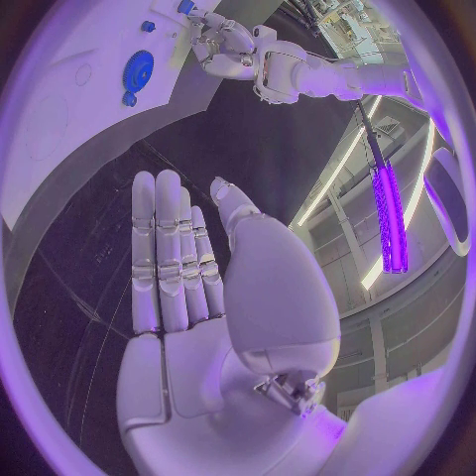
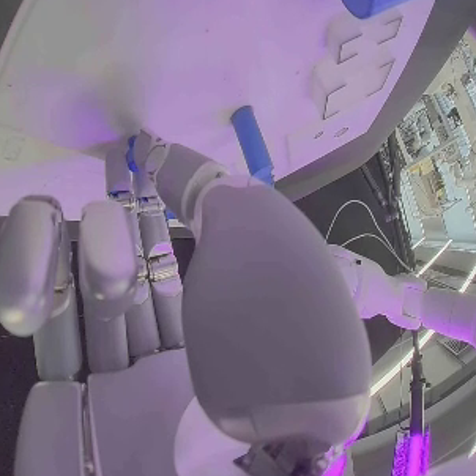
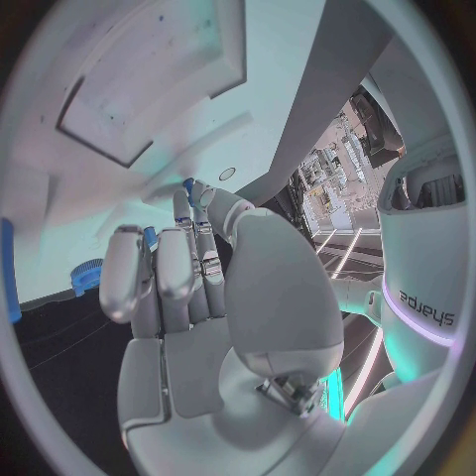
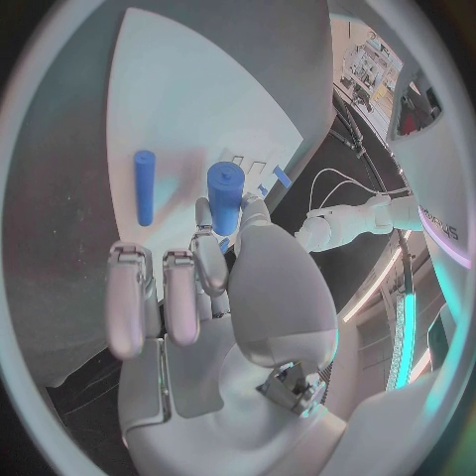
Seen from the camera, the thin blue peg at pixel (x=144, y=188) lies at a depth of 8 cm.
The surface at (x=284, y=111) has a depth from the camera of 15 cm.
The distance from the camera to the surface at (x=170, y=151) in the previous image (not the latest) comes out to 8 cm.
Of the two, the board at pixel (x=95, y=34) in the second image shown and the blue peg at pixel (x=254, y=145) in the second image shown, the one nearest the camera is the board.
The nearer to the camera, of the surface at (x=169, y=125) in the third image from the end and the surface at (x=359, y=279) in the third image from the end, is the surface at (x=169, y=125) in the third image from the end.
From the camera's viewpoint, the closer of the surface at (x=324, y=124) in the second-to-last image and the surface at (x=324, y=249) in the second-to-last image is the surface at (x=324, y=124) in the second-to-last image.
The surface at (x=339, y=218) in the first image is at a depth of 206 cm.
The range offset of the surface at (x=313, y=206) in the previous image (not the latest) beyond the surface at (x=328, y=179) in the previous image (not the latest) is 49 cm.
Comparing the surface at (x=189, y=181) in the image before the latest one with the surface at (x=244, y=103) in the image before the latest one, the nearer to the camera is the surface at (x=244, y=103) in the image before the latest one.
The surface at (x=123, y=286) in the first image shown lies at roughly 49 cm from the camera.
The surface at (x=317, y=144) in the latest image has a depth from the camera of 48 cm.
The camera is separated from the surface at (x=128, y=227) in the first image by 56 cm.
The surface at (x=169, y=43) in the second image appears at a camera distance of 8 cm.
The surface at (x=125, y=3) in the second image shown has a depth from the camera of 5 cm.
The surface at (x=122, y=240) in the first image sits 53 cm from the camera.
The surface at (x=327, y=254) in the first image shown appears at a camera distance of 252 cm.
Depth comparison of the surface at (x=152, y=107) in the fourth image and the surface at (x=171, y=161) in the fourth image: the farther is the surface at (x=171, y=161) in the fourth image.
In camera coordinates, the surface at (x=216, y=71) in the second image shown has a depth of 11 cm.
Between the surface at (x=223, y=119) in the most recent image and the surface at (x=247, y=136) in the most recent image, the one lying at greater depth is the surface at (x=247, y=136) in the most recent image.
